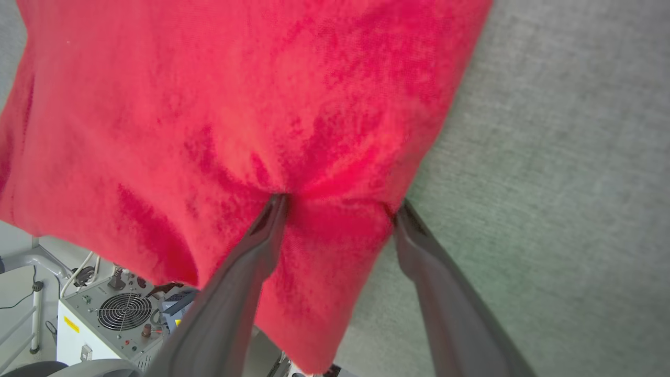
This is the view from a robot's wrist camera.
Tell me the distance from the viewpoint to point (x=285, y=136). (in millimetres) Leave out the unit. 99
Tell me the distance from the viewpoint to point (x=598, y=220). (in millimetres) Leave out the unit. 80
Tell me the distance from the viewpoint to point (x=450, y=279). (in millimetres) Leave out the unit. 69
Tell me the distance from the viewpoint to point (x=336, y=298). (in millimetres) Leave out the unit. 113
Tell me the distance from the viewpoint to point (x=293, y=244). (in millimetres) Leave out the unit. 111
